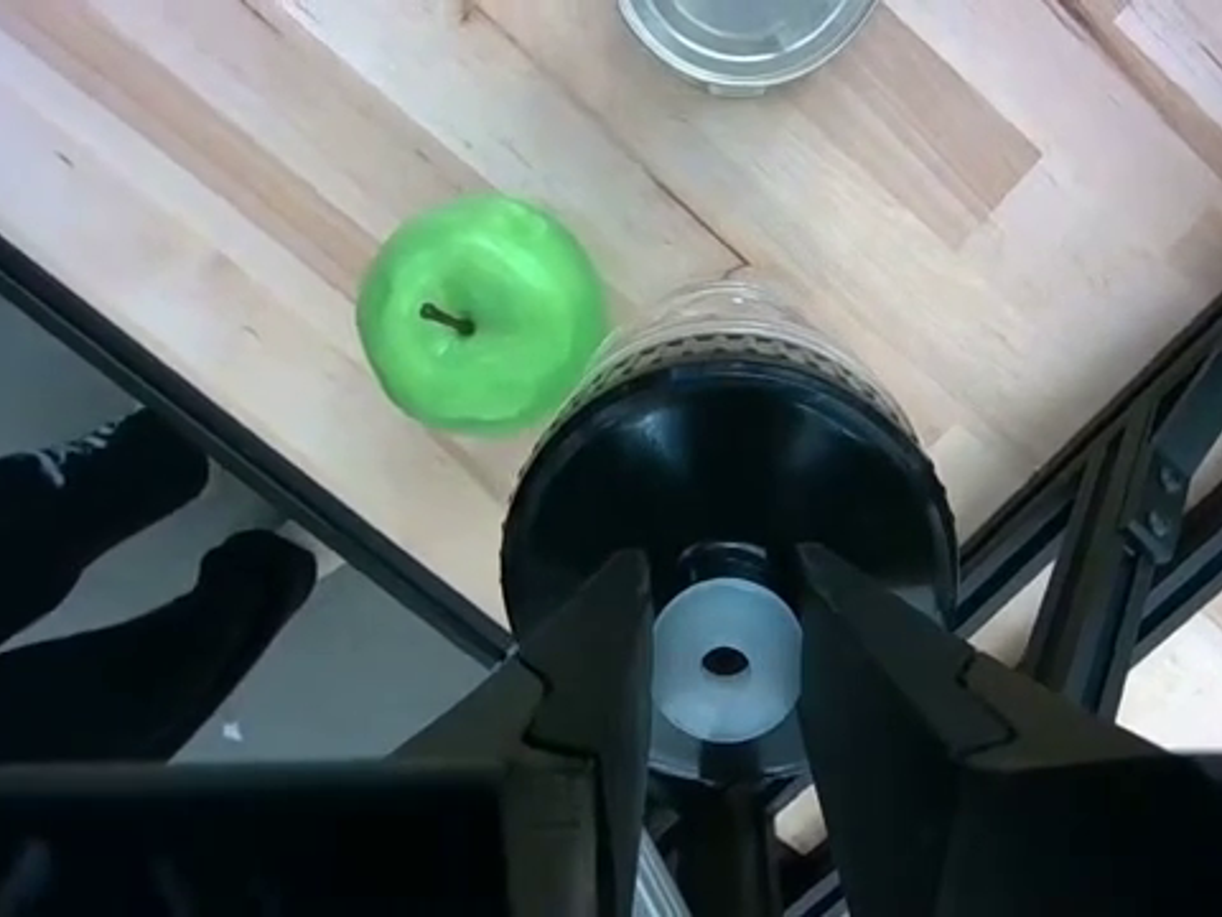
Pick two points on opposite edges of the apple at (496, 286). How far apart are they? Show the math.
Physical span: about 7.7 cm
Edge pixels: (418, 418), (544, 208)
Span in the image = sqrt((544 - 418)^2 + (418 - 208)^2) = 245 px
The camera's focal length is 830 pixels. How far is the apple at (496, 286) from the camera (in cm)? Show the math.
Depth = focal length * physical span / span in the image = 830 * 7.7 / 245 = 26.1 cm
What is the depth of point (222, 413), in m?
0.336
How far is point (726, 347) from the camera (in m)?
0.123
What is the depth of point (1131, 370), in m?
0.302
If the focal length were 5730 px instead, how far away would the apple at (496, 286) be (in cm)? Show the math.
Depth = focal length * physical span / span in the image = 5730 * 7.7 / 245 = 180.1 cm
